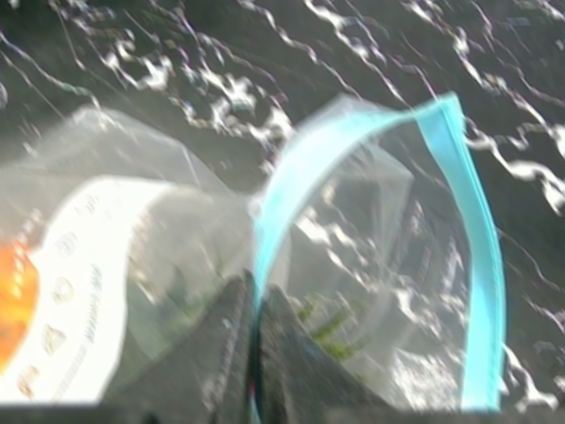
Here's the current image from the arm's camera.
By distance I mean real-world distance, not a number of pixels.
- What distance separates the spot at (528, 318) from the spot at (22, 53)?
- 35.4 cm
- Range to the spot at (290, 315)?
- 12.0 cm
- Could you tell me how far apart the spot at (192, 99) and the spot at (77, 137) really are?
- 7.6 cm
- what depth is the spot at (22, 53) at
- 38.7 cm
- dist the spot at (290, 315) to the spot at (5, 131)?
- 30.2 cm
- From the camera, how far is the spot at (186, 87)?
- 40.5 cm
